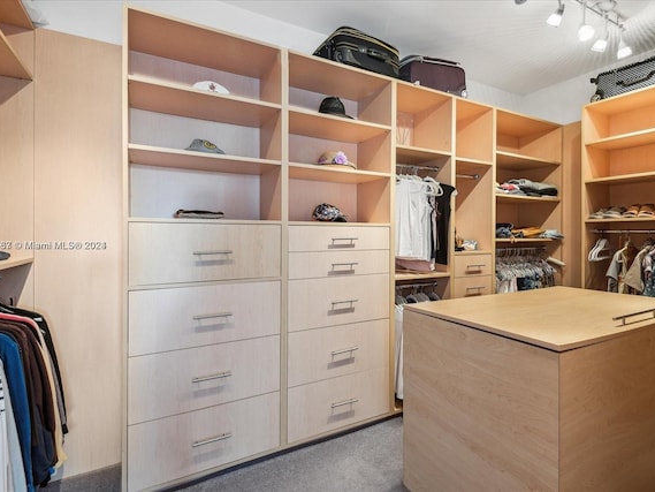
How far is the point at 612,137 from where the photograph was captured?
2627 millimetres

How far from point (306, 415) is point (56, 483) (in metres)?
1.27

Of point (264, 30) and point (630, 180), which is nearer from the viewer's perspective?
point (264, 30)

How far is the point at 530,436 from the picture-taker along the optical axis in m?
1.06

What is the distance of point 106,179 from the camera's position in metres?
1.84

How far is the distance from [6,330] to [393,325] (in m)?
1.92

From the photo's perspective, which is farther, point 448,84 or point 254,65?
point 448,84

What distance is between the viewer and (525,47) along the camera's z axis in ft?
8.79

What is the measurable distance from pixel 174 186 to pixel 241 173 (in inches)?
15.4

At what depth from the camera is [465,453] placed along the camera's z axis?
1.27 metres

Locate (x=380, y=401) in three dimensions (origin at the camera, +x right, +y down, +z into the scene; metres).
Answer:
(0.34, 1.01, 2.28)

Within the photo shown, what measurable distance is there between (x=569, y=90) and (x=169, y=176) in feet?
11.6

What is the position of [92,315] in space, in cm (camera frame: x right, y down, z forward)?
(-122, 36, 182)

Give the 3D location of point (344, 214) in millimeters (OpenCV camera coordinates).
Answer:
(124, -225, 2545)

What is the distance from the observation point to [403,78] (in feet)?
8.31

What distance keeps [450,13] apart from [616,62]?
1750mm

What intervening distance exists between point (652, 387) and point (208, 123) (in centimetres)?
239

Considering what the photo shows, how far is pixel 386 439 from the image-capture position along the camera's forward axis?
210cm

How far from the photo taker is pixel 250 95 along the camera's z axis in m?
2.20

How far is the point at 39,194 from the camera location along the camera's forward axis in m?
1.72

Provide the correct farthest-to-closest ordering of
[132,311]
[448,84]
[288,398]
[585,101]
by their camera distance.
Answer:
1. [585,101]
2. [448,84]
3. [288,398]
4. [132,311]

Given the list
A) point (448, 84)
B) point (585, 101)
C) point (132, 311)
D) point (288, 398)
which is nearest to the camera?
point (132, 311)

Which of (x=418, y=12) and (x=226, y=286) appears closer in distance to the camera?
(x=226, y=286)
